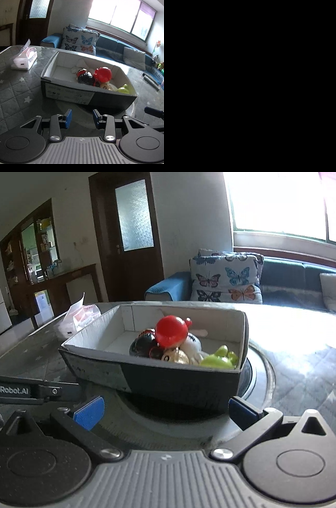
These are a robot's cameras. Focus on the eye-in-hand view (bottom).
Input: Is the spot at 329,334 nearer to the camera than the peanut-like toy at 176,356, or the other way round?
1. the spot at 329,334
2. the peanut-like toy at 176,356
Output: 2
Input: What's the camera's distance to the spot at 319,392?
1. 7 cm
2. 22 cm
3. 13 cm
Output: 2
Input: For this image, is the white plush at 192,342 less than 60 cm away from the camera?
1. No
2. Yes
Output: 2
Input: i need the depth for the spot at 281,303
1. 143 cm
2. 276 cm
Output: 1
